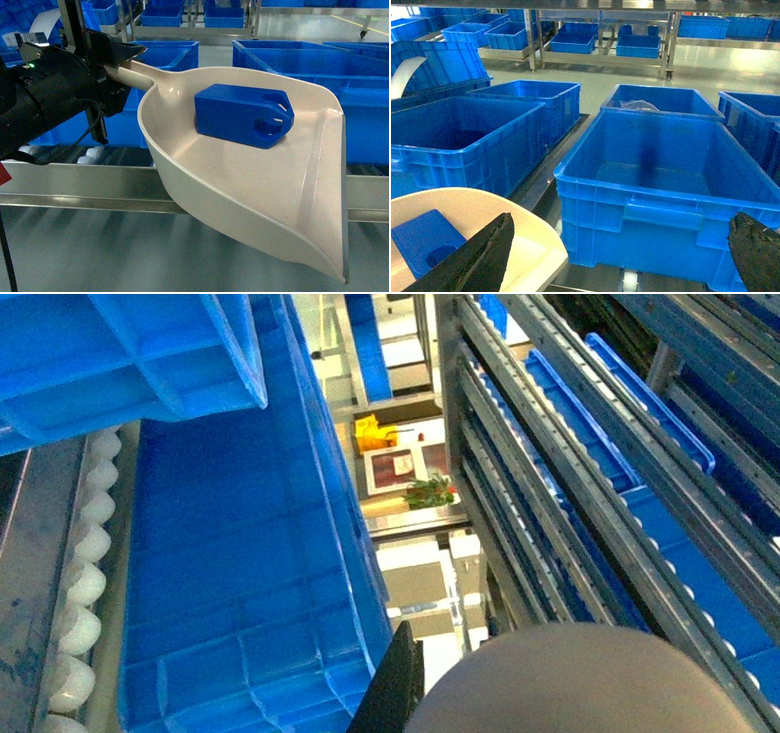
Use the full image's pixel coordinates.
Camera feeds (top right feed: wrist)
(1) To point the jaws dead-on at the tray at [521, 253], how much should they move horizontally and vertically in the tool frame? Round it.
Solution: left: 0.09 metres; down: 0.16 metres
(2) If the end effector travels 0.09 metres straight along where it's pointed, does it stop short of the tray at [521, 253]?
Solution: yep
